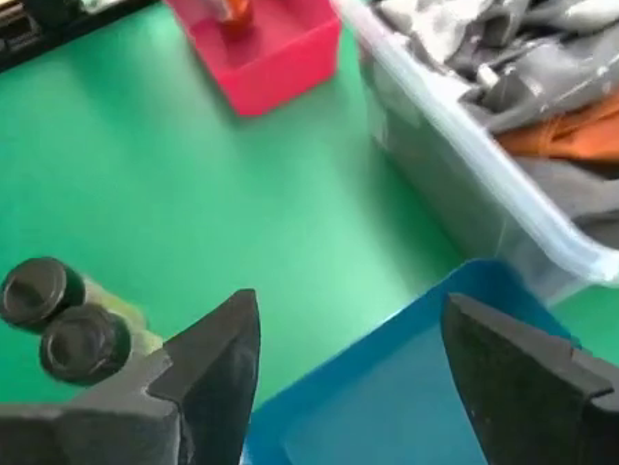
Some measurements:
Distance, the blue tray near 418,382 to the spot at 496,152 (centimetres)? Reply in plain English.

roughly 17.3 centimetres

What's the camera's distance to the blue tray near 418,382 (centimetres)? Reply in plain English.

Roughly 30.6 centimetres from the viewpoint.

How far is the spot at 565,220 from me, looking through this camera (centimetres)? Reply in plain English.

Its depth is about 18.9 centimetres.

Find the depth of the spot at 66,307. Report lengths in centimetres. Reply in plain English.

Looks like 26.1 centimetres.

